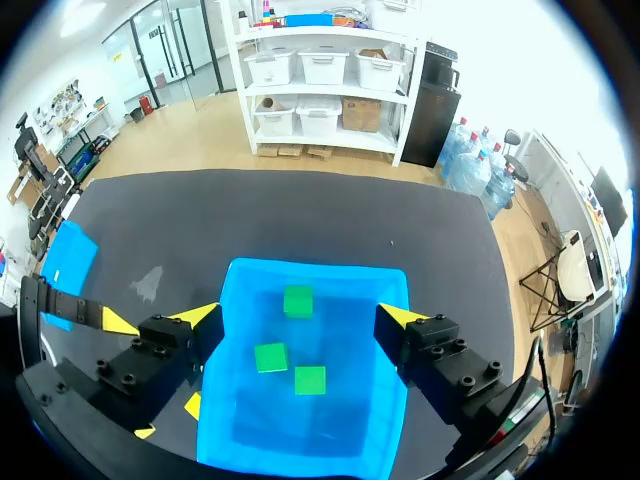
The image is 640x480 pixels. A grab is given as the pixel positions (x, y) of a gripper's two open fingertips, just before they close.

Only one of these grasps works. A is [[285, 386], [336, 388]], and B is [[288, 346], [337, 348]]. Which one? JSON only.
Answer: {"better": "A", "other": "misses"}

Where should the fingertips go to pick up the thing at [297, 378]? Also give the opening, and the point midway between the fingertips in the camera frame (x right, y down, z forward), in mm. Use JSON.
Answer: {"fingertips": [[310, 400], [311, 356]], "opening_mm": 50, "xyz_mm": [4, 149, 180]}

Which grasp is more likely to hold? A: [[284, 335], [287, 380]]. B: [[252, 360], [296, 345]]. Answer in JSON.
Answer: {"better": "B", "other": "blocked"}

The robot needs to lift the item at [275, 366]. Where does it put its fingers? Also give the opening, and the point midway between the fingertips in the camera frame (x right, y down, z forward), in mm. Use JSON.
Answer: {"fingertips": [[274, 336], [276, 379]], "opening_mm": 50, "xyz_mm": [-34, 132, 195]}

